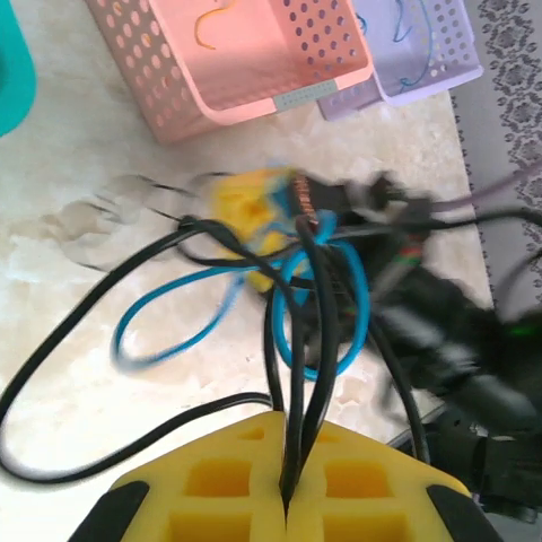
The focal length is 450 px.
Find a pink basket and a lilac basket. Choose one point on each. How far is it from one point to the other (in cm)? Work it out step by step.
Pink basket: pixel (285, 53), depth ≈ 45.0 cm
Lilac basket: pixel (420, 40), depth ≈ 60.6 cm
Gap in the image plane ≈ 21.1 cm
Depth gap = 60.6 - 45.0 = 15.6 cm
Straight-line distance = √(gap in the image plane² + depth gap²) = √(21.1² + 15.6²) = 26.2 cm
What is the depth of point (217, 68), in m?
0.394
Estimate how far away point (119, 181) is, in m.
0.328
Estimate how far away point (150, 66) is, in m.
0.305
